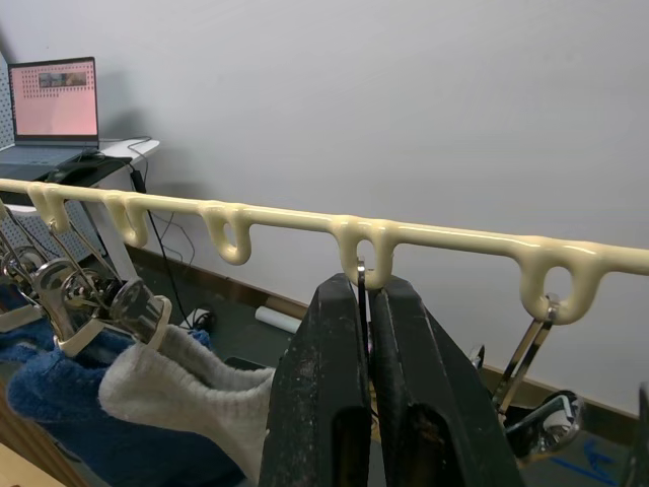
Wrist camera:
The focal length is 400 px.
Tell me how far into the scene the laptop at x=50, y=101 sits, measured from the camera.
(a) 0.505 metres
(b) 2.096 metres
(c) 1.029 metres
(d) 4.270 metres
c
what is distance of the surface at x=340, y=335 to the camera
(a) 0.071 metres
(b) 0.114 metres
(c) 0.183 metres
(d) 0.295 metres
a
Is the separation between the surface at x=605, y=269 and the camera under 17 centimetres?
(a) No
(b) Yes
b
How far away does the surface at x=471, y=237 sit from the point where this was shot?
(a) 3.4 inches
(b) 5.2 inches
a
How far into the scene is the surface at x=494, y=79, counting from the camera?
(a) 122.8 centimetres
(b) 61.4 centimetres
b
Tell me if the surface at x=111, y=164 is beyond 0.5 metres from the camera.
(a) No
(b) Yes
b
